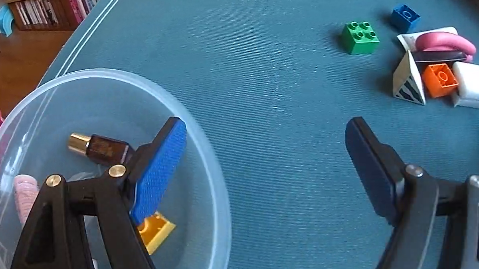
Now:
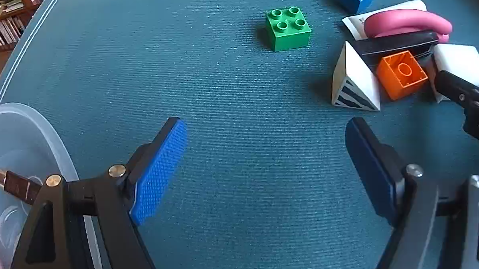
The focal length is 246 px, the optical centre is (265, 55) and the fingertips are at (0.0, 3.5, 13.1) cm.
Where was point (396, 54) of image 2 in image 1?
[437, 64]
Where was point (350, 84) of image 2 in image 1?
[411, 80]
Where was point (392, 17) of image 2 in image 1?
[437, 37]
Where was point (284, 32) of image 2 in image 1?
[360, 39]
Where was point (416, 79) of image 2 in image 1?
[450, 83]
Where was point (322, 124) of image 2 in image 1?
[388, 110]
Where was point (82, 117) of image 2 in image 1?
[186, 90]
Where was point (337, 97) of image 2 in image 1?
[399, 91]
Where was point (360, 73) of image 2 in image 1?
[416, 74]
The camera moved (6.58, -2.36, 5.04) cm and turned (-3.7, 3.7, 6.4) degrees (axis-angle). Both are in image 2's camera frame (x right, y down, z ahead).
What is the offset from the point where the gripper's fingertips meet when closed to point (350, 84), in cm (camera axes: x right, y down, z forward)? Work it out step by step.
Same point in image 1: (411, 80)
Lens distortion: too large to triangulate
Depth ≈ 15.3 cm
Right of the camera ≈ 5.6 cm
Down from the camera ≈ 1.9 cm
From the fingertips = (right, down, depth) - fingertips = (5.6, 1.9, 15.3) - (0.0, 3.5, 13.1) = (5.6, -1.6, 2.2) cm
Would closing now pinch that exact spot? no
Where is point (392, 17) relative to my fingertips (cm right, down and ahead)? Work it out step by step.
Same point in image 1: (437, 37)
Lens distortion: too large to triangulate
Depth ≈ 17.8 cm
Right of the camera ≈ 10.3 cm
Down from the camera ≈ -3.1 cm
From the fingertips = (right, down, depth) - fingertips = (10.3, -3.1, 17.8) - (0.0, 3.5, 13.1) = (10.3, -6.6, 4.7) cm
Would closing now pinch that exact spot? no
